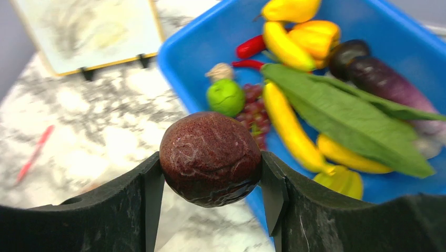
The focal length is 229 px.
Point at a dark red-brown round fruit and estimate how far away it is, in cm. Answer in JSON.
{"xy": [210, 154], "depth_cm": 11.6}
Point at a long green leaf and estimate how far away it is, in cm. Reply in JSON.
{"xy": [342, 116], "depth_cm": 29.2}
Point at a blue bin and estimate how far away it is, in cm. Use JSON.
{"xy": [195, 39], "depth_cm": 37.7}
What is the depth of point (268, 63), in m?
0.399
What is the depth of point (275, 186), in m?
0.106
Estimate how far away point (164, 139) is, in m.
0.131
